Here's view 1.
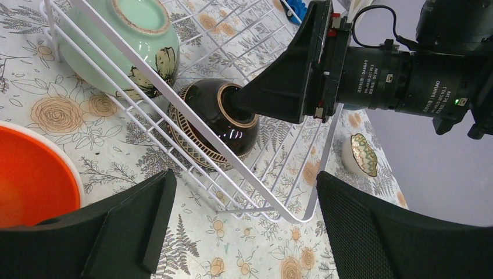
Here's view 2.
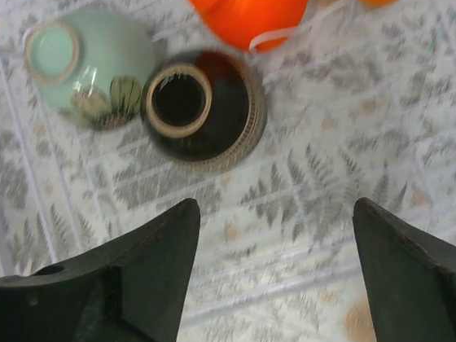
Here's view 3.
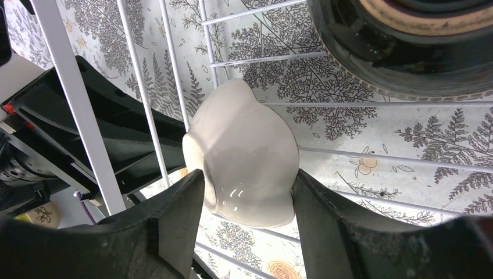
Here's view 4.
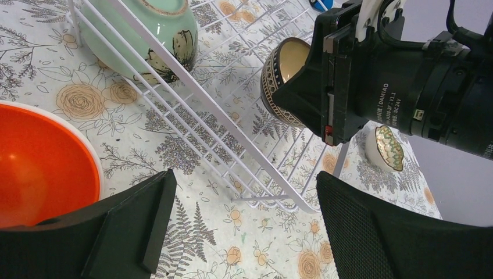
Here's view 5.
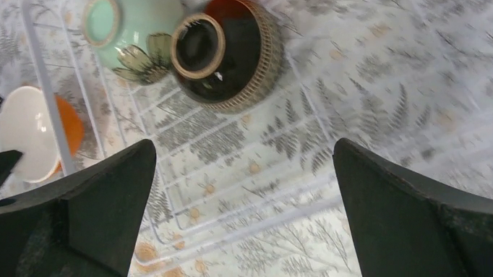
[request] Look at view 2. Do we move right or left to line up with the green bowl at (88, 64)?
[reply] Pretty sure it's left.
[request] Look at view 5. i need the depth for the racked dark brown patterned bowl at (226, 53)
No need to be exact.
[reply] Estimated at 0.25 m.
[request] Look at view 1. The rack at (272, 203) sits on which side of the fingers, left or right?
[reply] For the rack at (272, 203), it's right.
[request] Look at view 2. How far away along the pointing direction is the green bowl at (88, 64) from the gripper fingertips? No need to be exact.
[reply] 0.16 m ahead.
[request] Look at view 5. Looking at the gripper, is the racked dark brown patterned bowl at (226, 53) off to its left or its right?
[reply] Left, as far as I can tell.
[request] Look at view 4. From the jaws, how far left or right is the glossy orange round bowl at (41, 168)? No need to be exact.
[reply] It comes to 0.15 m to the left.
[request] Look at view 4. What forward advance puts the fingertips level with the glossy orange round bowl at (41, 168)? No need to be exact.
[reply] Roughly 0.02 m ahead of the tips.
